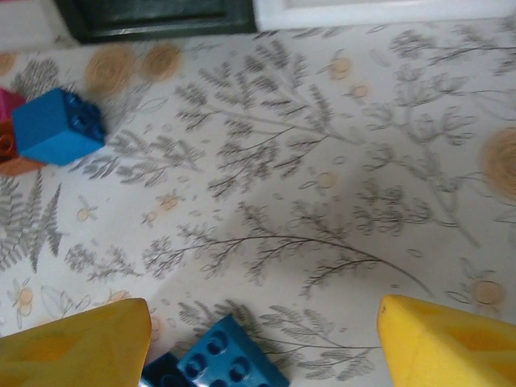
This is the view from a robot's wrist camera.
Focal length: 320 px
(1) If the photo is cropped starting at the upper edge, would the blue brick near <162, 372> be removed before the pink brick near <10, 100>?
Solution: no
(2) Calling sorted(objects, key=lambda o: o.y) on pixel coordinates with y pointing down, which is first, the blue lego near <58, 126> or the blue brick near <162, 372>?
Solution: the blue lego
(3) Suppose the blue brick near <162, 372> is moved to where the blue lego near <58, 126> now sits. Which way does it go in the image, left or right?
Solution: left
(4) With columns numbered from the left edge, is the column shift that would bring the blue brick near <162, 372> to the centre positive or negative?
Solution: positive
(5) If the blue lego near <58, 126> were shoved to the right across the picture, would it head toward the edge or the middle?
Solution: the middle
